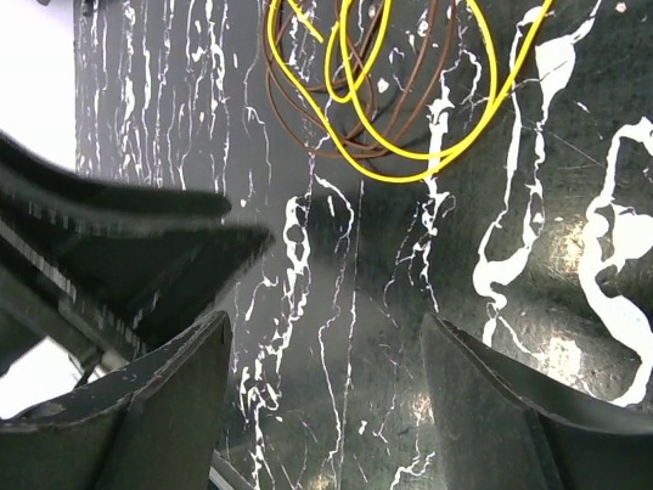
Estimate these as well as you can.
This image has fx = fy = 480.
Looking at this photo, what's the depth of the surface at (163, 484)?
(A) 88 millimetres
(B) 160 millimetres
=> A
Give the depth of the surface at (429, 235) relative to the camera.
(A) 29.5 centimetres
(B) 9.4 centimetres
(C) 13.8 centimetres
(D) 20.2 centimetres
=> D
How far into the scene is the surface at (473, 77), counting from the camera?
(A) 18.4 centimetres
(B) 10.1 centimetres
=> A
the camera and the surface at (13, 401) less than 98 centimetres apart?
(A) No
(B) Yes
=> B
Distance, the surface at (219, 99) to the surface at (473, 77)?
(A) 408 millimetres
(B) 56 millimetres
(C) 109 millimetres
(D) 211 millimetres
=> D
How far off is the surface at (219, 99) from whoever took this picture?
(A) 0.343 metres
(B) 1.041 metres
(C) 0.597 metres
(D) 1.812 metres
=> A
